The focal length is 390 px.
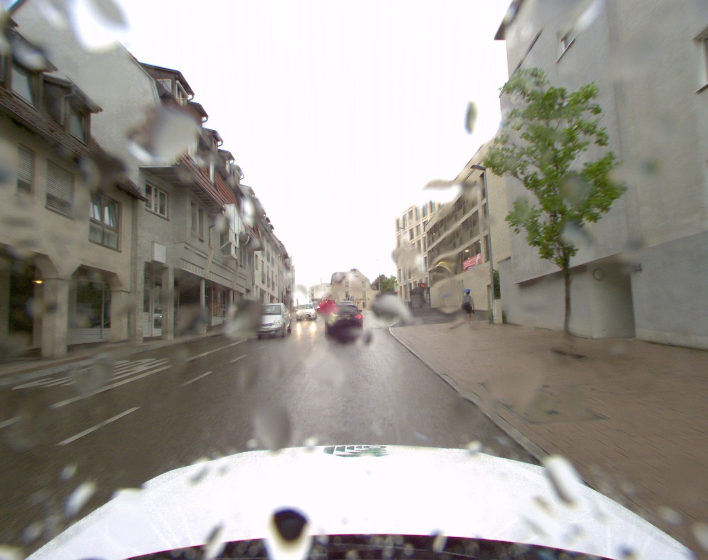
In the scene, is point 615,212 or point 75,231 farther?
point 75,231

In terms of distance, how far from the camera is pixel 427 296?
4724cm

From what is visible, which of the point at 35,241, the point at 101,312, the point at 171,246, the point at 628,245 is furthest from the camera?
the point at 101,312

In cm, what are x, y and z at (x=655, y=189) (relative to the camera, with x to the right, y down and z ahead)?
(748, -221, 986)

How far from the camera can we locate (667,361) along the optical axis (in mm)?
7367

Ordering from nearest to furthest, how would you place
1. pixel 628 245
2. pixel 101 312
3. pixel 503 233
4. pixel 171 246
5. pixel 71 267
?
pixel 628 245
pixel 71 267
pixel 171 246
pixel 101 312
pixel 503 233

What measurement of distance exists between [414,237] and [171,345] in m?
67.6

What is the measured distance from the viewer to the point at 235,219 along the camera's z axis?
82.5ft

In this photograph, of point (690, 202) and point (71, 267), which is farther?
point (71, 267)

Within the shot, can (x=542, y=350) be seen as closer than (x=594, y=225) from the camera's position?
Yes

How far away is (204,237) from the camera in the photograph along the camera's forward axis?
839 inches

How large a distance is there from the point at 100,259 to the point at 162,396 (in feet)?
32.7

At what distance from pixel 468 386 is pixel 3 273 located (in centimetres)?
1583

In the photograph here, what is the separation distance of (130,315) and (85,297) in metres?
5.59

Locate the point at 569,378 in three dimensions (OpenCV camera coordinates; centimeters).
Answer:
(364, 165, 654)

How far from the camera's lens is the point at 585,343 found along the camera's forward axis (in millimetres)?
10280

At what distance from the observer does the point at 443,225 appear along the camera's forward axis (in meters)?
49.4

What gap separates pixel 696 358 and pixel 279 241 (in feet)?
157

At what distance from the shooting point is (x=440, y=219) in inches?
1987

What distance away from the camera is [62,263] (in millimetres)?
12121

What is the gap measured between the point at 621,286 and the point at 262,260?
102 ft

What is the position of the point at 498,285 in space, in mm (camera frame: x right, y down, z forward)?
(7553, 307, 20487)

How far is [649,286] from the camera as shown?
1007 centimetres
